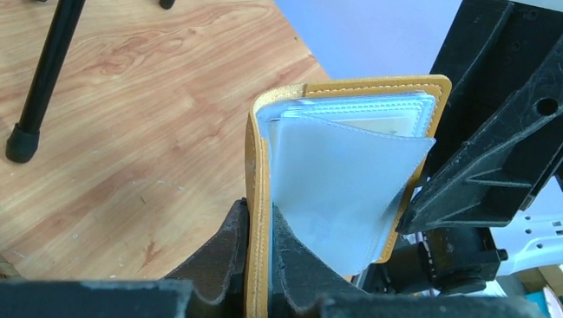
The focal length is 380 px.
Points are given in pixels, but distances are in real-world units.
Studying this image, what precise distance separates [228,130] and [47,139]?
198 mm

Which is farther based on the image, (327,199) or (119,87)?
(119,87)

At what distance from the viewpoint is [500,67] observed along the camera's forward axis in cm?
18.8

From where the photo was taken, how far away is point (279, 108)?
0.126m

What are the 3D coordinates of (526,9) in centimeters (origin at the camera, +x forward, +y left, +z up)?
(18.4, -11.6, 7.1)

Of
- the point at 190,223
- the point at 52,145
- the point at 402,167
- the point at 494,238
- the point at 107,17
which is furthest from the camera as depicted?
the point at 494,238

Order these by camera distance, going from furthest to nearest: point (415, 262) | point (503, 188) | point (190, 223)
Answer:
1. point (415, 262)
2. point (190, 223)
3. point (503, 188)

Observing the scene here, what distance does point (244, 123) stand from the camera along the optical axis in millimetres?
463

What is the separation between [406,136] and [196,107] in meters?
0.304

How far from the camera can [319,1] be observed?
0.692m

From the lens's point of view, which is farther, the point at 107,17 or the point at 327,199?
the point at 107,17

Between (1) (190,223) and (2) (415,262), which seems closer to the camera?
(1) (190,223)

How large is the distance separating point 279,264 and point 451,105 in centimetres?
13.9

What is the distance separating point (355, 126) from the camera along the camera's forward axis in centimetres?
14.1

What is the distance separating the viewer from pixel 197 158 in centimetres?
38.3

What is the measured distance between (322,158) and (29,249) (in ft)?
0.710

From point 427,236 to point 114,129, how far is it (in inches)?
15.28

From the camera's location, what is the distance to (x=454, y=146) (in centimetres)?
19.5

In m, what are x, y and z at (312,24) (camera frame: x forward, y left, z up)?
(0.713, -0.057, 0.252)

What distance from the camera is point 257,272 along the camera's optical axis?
81 mm

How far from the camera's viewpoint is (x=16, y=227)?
239 mm

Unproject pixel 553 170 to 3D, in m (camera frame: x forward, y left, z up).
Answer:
(0.186, -0.131, -0.006)

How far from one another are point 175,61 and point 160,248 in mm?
219
